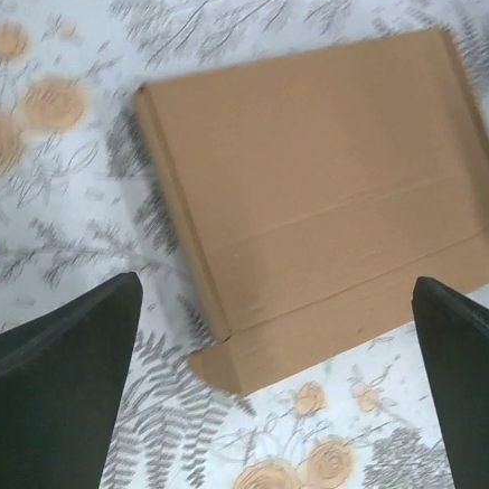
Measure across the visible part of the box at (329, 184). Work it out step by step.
Real size: about 16.0 cm
Opposite edges: (303, 54), (362, 341)
Size in pixels = sqrt((362 - 303)^2 + (341 - 54)^2) = 293 px
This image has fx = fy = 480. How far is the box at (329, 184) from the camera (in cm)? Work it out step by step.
Depth = focal length * real size / size in pixels = 480 * 16.0 / 293 = 26.2 cm
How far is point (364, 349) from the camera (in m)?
0.29
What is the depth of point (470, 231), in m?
0.29
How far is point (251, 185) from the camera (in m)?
0.25
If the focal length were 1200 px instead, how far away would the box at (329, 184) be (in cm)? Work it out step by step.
Depth = focal length * real size / size in pixels = 1200 * 16.0 / 293 = 65.5 cm
